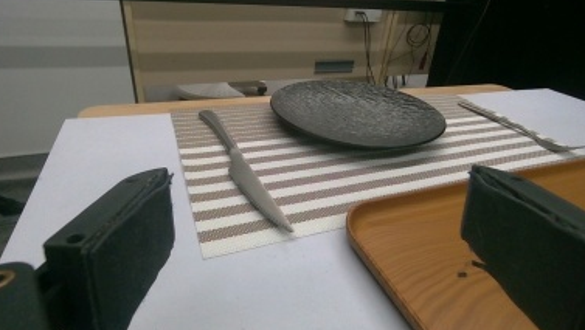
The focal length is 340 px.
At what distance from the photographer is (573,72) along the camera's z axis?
1.135 meters

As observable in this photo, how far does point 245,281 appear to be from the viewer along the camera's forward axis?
0.201m

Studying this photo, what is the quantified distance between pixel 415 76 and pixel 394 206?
175.1 centimetres

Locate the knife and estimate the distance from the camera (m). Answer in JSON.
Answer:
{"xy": [245, 169], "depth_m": 0.302}

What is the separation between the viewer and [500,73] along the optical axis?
1.400 metres

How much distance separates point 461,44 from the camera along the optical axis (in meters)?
1.436

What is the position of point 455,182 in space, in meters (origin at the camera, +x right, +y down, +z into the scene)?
(0.152, 0.016, 0.318)

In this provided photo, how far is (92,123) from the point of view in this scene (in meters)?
0.365

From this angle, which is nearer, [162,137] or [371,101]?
[162,137]

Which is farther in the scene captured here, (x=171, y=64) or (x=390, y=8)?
(x=171, y=64)

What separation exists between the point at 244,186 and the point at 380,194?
116 mm

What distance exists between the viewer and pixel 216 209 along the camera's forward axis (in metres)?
0.254

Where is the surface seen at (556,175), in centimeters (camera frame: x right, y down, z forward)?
(26.4, 1.1, 34.1)

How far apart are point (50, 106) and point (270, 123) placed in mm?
1193

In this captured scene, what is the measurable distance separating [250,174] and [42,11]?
1214 millimetres

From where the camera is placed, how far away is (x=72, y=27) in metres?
1.123

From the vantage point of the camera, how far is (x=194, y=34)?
1321 mm

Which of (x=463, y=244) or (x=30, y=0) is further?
(x=30, y=0)
